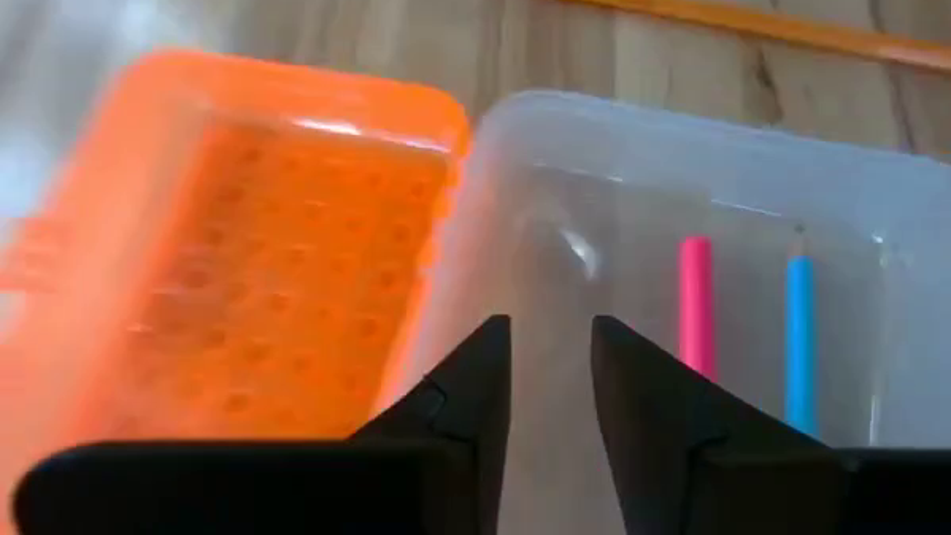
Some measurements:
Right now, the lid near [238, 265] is 132 millimetres from the gripper tips.
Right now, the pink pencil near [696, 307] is 62 millimetres from the gripper tips.
